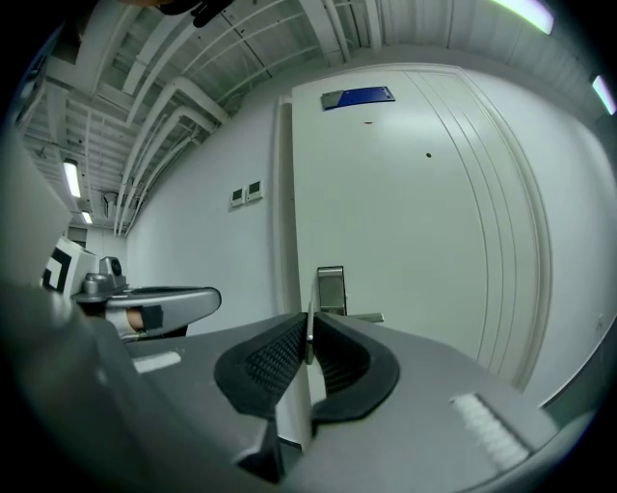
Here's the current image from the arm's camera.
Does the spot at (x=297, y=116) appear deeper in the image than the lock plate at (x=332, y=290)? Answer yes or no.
yes

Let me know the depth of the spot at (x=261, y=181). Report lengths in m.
0.559 m

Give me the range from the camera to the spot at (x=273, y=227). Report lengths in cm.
51.0 cm

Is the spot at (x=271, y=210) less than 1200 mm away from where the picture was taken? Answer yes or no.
yes

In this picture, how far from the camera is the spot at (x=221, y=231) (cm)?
62.7 cm

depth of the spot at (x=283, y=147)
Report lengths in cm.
53.5 cm

